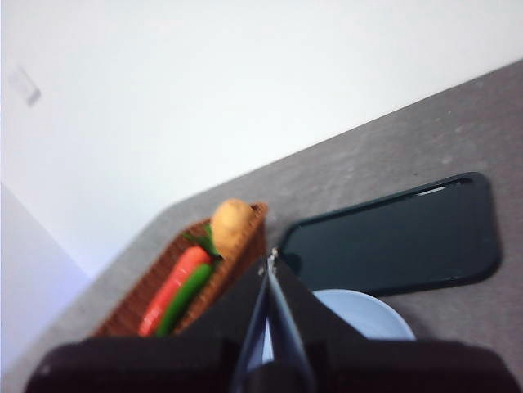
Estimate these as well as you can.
Coming at the pepper @ x=185, y=297 from the side nearest the gripper: is that from the left or right in the image?
A: right
B: left
A
Suppose the right side of the image were blacked out. Would the red-orange carrot @ x=172, y=286 be hidden?
A: no
B: yes
A
A crop window starts centred on the image; to bring it closer to the red-orange carrot @ x=172, y=286, should it slide left or right?
A: right
B: left
B
Scanning this image right to left, as in Arabic, would you reach the tray @ x=393, y=241 after or before the centre?
A: after
B: before
B
